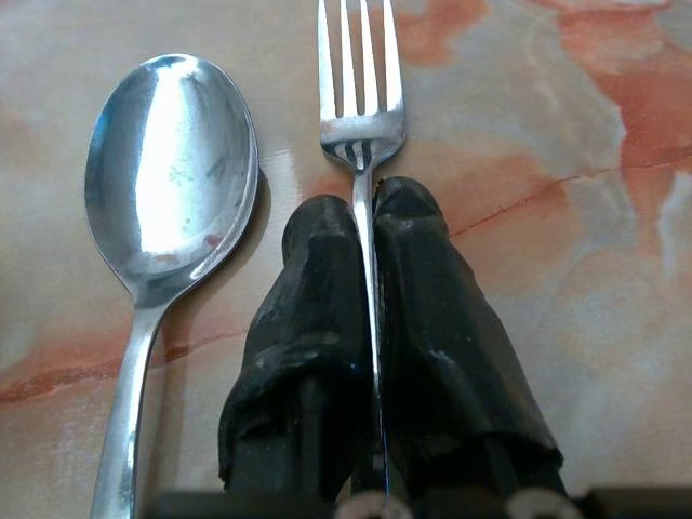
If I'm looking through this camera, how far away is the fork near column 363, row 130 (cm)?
around 12.4 cm

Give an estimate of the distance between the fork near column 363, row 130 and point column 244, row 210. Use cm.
around 4.4 cm

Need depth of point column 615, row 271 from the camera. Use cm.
around 9.9 cm

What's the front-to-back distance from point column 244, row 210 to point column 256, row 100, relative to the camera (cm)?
around 2.2 cm

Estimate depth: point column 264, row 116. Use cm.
around 12.1 cm

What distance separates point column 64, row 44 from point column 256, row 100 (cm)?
around 7.1 cm

